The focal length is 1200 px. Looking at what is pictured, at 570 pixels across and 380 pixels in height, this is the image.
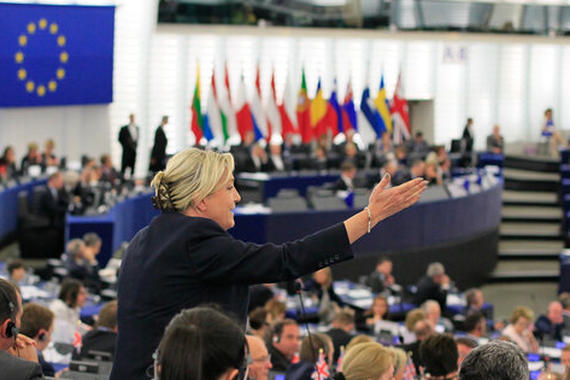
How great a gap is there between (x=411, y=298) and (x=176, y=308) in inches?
361

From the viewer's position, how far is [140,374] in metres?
3.04

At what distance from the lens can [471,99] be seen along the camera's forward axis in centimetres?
2557

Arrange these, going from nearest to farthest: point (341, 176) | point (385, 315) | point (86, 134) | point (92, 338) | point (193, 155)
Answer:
1. point (193, 155)
2. point (92, 338)
3. point (385, 315)
4. point (341, 176)
5. point (86, 134)

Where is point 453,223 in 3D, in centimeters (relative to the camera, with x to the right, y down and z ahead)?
(221, 44, 1583)

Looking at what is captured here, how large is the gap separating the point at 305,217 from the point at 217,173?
37.9ft

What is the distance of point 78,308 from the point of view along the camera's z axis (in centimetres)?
887

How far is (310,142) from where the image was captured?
772 inches

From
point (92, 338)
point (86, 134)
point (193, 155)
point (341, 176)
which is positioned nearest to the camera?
point (193, 155)

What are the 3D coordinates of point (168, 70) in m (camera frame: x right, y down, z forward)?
(-2.05, -2.09, 20.98)

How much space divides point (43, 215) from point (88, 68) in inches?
170

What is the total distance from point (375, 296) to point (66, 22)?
811 cm

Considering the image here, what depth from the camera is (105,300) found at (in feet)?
34.6

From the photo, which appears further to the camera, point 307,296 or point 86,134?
point 86,134

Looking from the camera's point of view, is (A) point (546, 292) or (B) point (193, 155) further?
(A) point (546, 292)

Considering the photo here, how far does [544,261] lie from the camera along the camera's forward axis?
18.0m

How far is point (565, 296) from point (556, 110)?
1529 cm

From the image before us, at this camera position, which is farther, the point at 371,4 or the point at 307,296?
the point at 371,4

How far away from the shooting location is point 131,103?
20435 millimetres

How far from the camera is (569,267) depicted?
15.7 m

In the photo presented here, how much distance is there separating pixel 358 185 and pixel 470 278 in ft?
6.54

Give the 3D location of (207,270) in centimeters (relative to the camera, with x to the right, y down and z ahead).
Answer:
(-19, 20, 300)

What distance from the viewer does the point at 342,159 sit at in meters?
18.4
